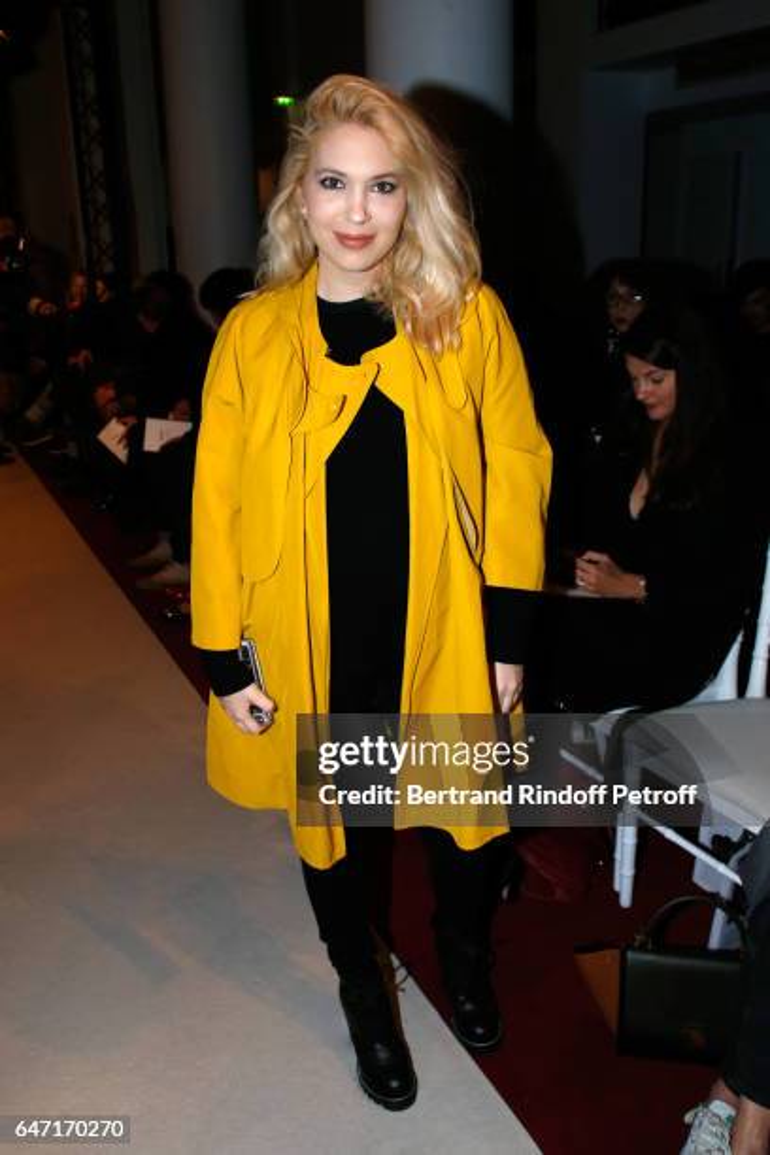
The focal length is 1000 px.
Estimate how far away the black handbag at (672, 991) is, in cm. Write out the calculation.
Edge pixels: (683, 896), (682, 1062)
Physical size ~ 27.8 cm
Size in the image = sqrt((683 - 682)**2 + (1062 - 896)**2) = 166 px
Distance = focal length * physical size / size in the image = 1000 * 27.8 / 166 = 167.5 cm
